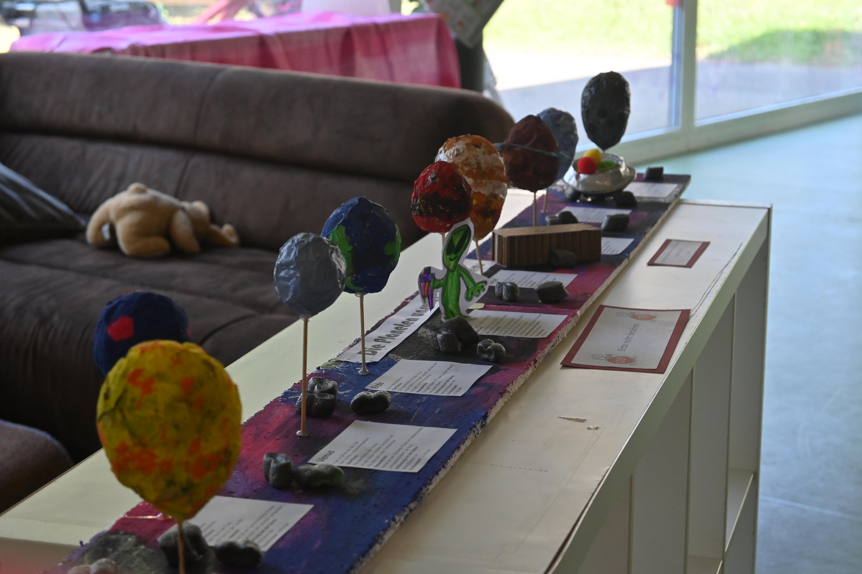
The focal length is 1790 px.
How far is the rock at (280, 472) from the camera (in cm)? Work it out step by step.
Endpoints: (278, 453), (278, 488)
Actual size ≈ 2.6 cm
Size in the image = 488 - 453 = 35 px
Distance from the camera = focal length × actual size / size in the image = 1790 × 2.6 / 35 = 133.0 cm
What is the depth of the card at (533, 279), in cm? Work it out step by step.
Endpoints: (491, 277), (570, 282)
Actual size ≈ 8.8 cm
Size in the image = √((570 - 491)² + (282 - 277)²) = 79 px
Distance from the camera = focal length × actual size / size in the image = 1790 × 8.8 / 79 = 199.4 cm
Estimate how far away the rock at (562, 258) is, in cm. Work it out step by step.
Endpoints: (547, 258), (577, 258)
Actual size ≈ 3.3 cm
Size in the image = 577 - 547 = 30 px
Distance from the camera = focal length × actual size / size in the image = 1790 × 3.3 / 30 = 196.9 cm
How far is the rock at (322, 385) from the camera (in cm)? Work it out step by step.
Endpoints: (307, 383), (337, 387)
Actual size ≈ 2.5 cm
Size in the image = √((337 - 307)² + (387 - 383)²) = 30 px
Distance from the camera = focal length × actual size / size in the image = 1790 × 2.5 / 30 = 149.2 cm
